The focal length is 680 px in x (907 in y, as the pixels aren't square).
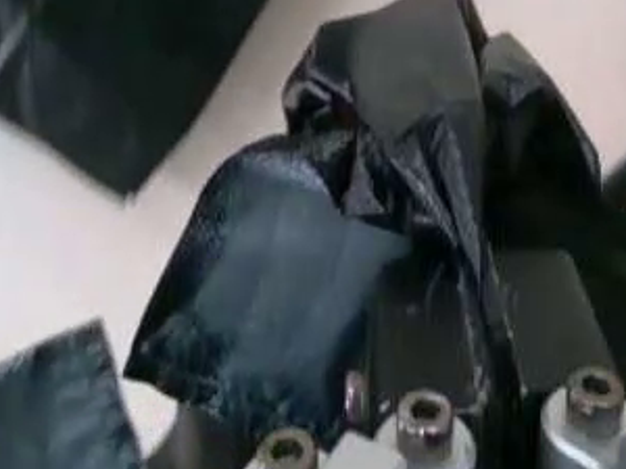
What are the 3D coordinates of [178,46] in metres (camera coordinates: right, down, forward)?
(-0.092, -0.097, 0.480)

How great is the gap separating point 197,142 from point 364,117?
1.573 ft

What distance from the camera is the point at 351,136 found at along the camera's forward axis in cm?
12.9

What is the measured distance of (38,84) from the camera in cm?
48.9

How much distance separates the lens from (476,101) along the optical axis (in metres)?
0.118

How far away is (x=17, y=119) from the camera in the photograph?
0.507 meters

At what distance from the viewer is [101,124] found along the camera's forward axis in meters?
0.514

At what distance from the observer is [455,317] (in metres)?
0.106

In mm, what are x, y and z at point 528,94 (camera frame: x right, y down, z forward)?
(41, -20, 125)

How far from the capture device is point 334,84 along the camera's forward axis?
0.433ft

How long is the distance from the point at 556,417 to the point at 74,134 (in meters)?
0.481

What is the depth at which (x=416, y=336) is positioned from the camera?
0.104 meters

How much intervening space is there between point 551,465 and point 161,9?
42.0cm

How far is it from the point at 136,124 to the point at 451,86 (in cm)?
42.6

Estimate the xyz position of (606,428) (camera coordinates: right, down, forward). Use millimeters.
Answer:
(38, 19, 85)

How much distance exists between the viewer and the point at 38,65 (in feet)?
1.574
